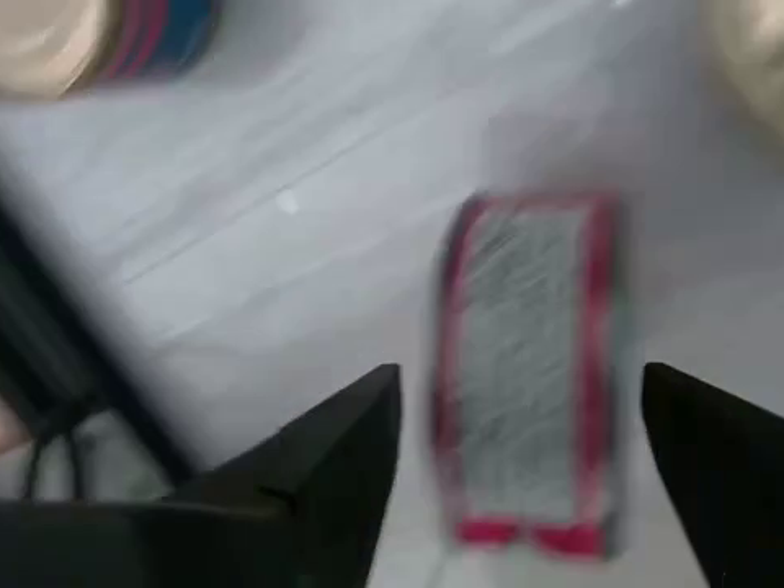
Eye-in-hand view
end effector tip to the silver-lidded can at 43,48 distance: 15.0 centimetres.
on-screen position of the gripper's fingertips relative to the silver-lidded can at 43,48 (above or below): Below.
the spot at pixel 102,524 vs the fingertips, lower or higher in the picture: Lower.
